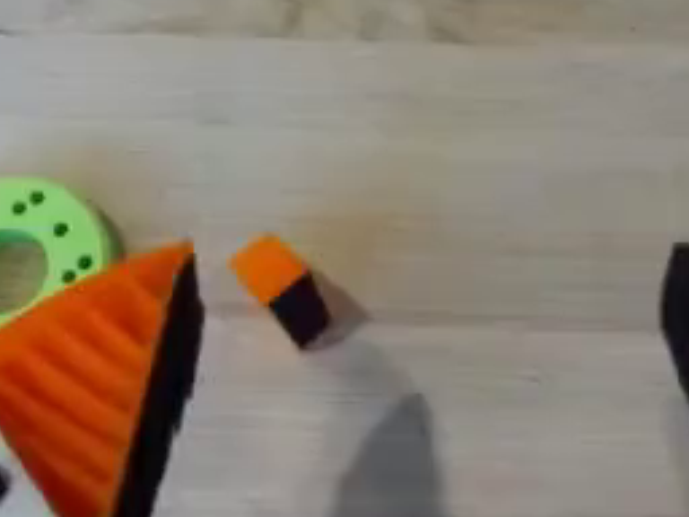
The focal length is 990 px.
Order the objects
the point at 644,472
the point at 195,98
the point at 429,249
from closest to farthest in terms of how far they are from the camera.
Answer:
the point at 644,472 < the point at 429,249 < the point at 195,98

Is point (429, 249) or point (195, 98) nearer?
point (429, 249)

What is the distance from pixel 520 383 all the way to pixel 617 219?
86 millimetres

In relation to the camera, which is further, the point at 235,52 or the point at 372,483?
the point at 235,52

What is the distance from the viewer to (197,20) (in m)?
0.477

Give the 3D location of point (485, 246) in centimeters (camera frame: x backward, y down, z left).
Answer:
(-43.0, -0.5, -6.3)

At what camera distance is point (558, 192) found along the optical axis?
0.434 metres

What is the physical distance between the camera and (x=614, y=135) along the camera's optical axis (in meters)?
0.439

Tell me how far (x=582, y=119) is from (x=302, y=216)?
13.5 cm

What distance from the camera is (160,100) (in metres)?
0.466

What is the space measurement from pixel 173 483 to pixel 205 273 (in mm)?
90

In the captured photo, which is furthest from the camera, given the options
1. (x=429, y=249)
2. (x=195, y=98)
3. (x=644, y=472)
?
(x=195, y=98)

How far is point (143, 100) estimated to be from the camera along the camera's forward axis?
46.7 cm

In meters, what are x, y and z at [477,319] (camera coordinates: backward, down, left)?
(-0.422, 0.026, -0.058)

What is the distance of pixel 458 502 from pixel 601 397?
0.241 ft

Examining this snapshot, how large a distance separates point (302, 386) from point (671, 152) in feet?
0.639

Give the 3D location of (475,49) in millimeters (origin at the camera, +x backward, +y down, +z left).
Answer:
(-458, -99, -62)

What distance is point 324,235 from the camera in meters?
0.439

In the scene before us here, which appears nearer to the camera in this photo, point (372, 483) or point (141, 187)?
point (372, 483)

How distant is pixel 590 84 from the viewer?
1.468ft

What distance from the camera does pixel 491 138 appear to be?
445mm

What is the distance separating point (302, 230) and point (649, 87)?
17.3 cm

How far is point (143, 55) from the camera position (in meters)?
0.474
